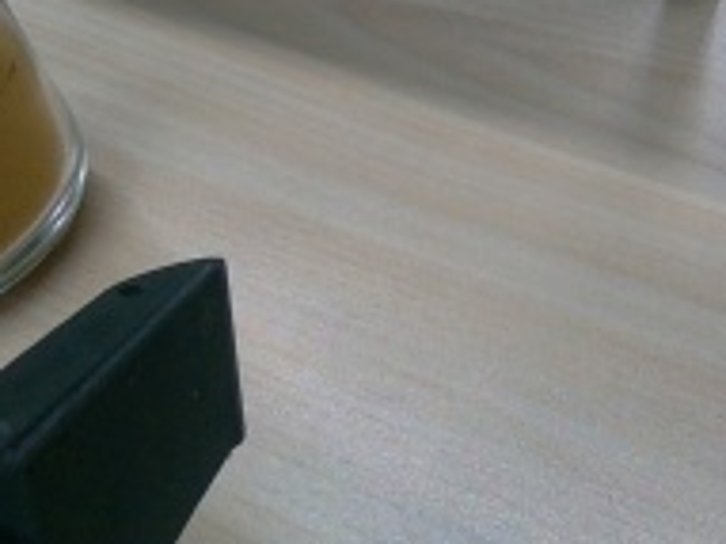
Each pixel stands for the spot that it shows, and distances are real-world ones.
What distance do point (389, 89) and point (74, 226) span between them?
0.073m

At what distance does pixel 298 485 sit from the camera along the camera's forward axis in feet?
0.444

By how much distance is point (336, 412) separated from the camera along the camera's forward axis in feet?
0.465

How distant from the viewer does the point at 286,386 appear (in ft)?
0.483

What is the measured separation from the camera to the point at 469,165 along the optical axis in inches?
6.75

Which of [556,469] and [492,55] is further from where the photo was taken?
[492,55]

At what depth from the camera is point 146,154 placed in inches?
7.66

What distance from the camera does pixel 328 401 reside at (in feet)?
0.471

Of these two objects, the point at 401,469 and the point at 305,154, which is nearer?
the point at 401,469

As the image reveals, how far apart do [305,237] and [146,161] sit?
0.153 ft

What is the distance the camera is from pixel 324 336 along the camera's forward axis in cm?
15.2

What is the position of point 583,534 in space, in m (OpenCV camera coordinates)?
(0.032, 0.039, 0.119)

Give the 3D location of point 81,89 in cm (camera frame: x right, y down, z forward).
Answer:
(-6.7, -4.5, 21.5)

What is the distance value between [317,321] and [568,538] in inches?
2.36

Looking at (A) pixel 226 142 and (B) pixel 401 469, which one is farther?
(A) pixel 226 142

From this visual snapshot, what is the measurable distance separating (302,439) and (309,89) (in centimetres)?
9.1

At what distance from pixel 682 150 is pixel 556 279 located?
4.2 centimetres

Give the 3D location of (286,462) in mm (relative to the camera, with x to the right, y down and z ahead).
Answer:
(-11, 30, 138)

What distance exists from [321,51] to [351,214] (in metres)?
0.058

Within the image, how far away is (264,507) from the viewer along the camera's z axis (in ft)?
0.440

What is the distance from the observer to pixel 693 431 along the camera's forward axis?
0.124 metres
